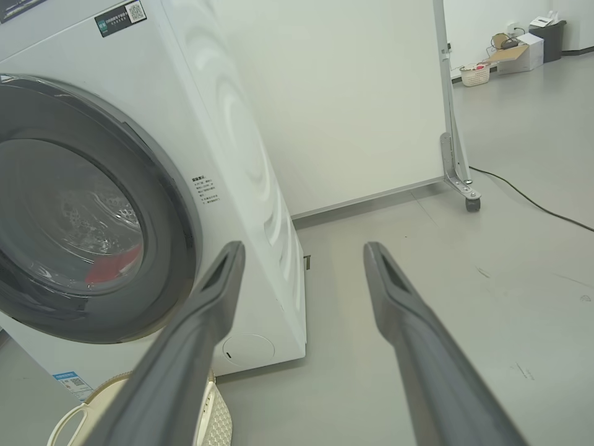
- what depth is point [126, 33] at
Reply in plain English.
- Point [126, 33] is at a depth of 36 centimetres.
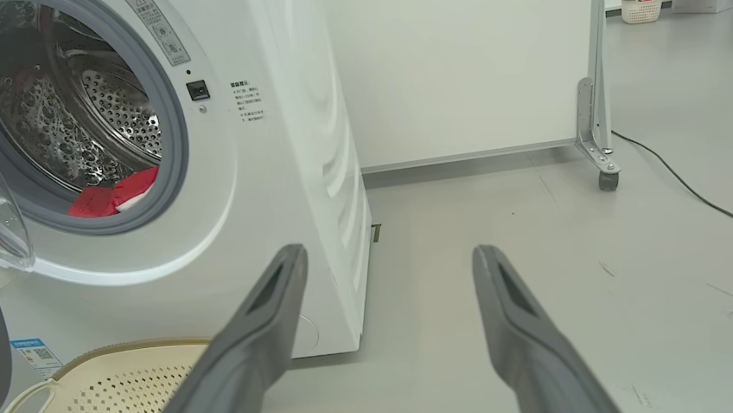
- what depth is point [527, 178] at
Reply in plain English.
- Point [527, 178] is at a depth of 101 centimetres.
